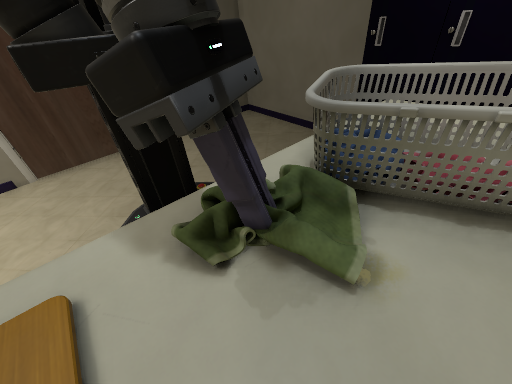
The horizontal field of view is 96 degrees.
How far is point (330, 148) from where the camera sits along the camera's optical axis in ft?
0.763

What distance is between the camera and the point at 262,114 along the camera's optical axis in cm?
275.3

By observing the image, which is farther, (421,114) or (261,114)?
(261,114)

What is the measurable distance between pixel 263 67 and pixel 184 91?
2.639 meters

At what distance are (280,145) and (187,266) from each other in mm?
1935

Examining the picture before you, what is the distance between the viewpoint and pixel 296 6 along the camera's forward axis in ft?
6.108

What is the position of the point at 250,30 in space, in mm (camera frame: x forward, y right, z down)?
(2354, -56, -1635)

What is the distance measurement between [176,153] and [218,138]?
0.851 metres

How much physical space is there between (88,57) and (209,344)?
0.559m

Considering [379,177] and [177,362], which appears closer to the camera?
[177,362]

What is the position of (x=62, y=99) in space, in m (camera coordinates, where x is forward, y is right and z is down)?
(1.819, -1.514, -0.724)

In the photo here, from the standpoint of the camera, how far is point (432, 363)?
0.128 m

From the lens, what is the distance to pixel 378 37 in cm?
113.9

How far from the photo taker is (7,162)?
69.34 inches

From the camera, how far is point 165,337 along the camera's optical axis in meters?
0.151

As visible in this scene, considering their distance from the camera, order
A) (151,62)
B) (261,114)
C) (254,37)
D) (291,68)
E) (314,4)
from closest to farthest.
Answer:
(151,62) → (314,4) → (291,68) → (254,37) → (261,114)

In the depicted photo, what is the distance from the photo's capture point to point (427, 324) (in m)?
0.143

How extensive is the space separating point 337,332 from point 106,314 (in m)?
0.159

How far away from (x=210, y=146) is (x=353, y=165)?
147 millimetres

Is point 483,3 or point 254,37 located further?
point 254,37

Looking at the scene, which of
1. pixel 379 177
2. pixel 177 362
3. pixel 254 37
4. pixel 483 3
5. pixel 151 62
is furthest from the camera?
pixel 254 37

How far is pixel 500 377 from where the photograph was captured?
121 mm

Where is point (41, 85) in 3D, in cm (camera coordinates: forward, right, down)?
(45.0, -41.5, -20.6)
